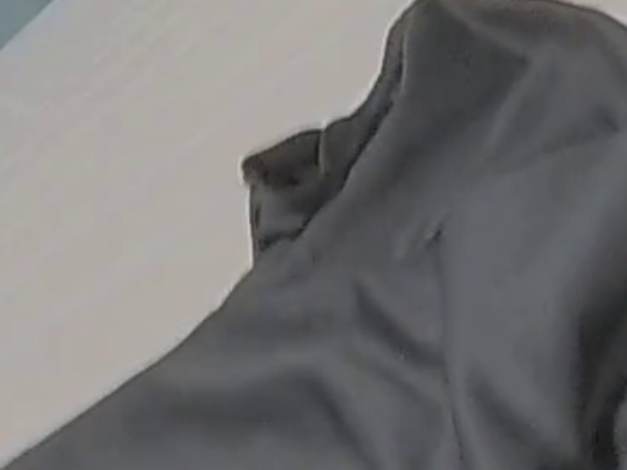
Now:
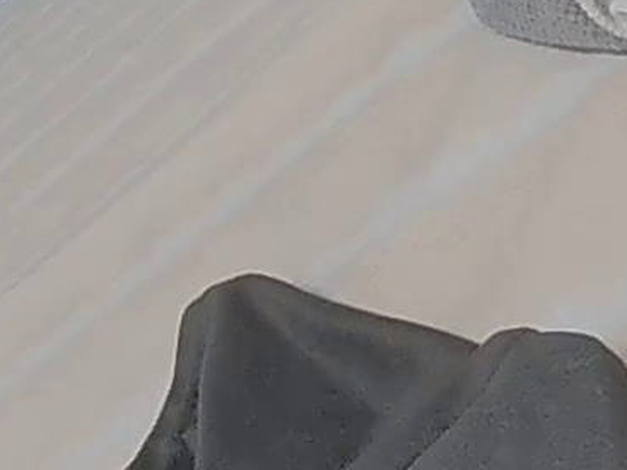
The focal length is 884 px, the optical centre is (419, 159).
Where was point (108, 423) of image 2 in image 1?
[326, 110]
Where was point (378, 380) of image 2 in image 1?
[532, 30]
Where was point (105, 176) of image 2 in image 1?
out of view
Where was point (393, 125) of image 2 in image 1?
out of view
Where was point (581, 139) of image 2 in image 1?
out of view
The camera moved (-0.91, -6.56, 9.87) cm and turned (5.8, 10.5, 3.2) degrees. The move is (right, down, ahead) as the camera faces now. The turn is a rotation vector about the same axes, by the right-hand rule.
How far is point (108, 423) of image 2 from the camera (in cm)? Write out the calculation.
In image 1: (326, 110)
Lens distortion: too large to triangulate
Depth ≈ 27.8 cm
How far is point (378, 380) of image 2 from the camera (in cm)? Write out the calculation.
In image 1: (532, 30)
Lens distortion: small
Without the rotation = (532, 30) rotated by (-5.8, -10.5, -3.2) degrees = (364, 120)
Shift in y = 120 - 380 = -260 px
Pixels from centre = 120 - 159 = -39 px
Depth = (focal length · move down - pixels from centre · move ahead) / shift = (884 · (-6.56) - (-39) · 9.87) / (-260) = (-5799.04 - (-384.93)) / (-260) = -5414.11 / (-260) = 20.8 cm
